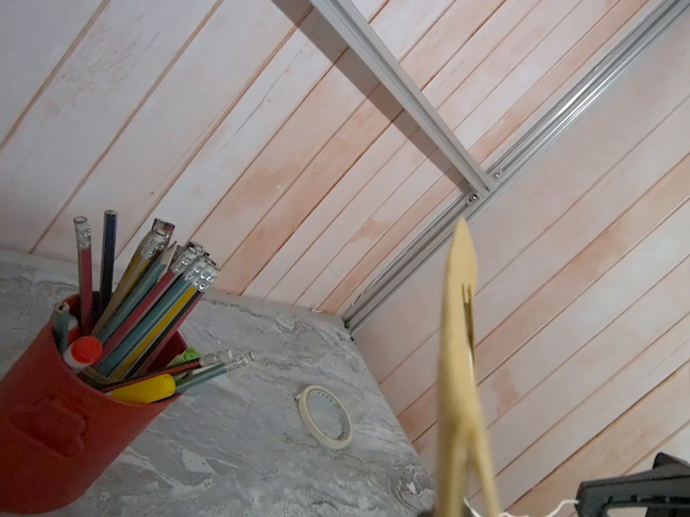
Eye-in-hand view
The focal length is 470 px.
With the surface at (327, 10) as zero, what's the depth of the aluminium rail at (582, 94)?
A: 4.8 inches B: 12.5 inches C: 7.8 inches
B
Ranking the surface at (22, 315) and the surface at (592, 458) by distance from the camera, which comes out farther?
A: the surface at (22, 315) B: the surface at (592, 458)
B
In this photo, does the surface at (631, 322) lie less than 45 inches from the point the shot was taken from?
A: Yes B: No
A
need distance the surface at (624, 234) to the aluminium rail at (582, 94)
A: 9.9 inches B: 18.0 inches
A
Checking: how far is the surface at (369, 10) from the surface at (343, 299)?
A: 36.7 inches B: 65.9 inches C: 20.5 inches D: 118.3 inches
C
